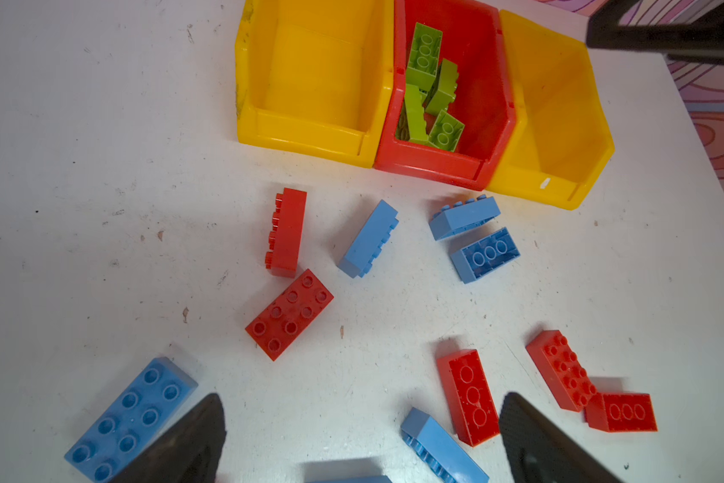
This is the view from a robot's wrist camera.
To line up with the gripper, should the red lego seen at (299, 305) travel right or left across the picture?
Right
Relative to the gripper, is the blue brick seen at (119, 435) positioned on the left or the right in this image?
Left
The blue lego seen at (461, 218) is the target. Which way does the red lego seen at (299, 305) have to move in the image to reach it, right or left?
Right
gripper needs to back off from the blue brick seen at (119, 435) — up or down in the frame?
Up
